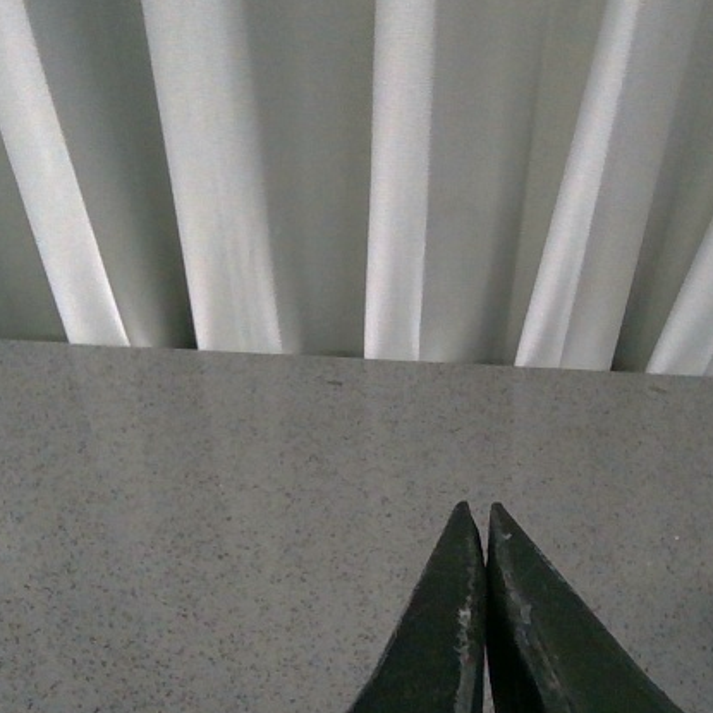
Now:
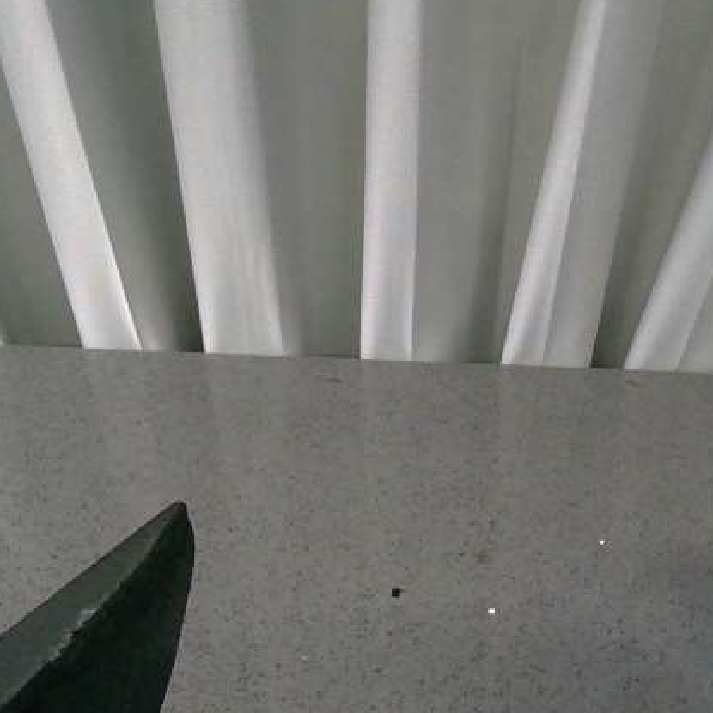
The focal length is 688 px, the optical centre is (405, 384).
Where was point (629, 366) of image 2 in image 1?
[653, 370]
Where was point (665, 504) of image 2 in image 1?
[694, 530]
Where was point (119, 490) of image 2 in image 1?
[100, 508]
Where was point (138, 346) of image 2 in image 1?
[125, 341]
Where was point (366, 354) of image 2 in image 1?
[371, 354]
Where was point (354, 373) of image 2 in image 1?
[357, 375]
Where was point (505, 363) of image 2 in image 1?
[520, 365]
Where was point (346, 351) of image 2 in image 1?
[349, 349]
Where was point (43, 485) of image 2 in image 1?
[18, 501]
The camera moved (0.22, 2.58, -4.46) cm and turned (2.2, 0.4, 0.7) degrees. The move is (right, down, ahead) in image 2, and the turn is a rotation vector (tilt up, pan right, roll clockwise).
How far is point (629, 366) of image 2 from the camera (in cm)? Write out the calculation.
Match in image 1: (653, 370)
Lens distortion: small
Without the rotation = (653, 370) rotated by (-2.2, -0.4, -0.7) degrees = (648, 393)
Disparity in y = 393 − 366 = 27 px
Pixels from centre = 393 − 384 = 9 px
Depth = (focal length × move down − pixels from centre × move ahead) / disparity = (688 × 2.58 − 9 × (-4.46)) / 27 = (1775.04 − (-40.14)) / 27 = 1815.18 / 27 = 67.2 cm
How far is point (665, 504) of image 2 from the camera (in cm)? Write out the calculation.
Match in image 1: (694, 530)
Lens distortion: small
Without the rotation = (694, 530) rotated by (-2.2, -0.4, -0.7) degrees = (693, 554)
Disparity in y = 554 − 504 = 50 px
Pixels from centre = 554 − 384 = 170 px
Depth = (focal length × move down − pixels from centre × move ahead) / disparity = (688 × 2.58 − 170 × (-4.46)) / 50 = (1775.04 − (-758.2)) / 50 = 2533.24 / 50 = 50.7 cm
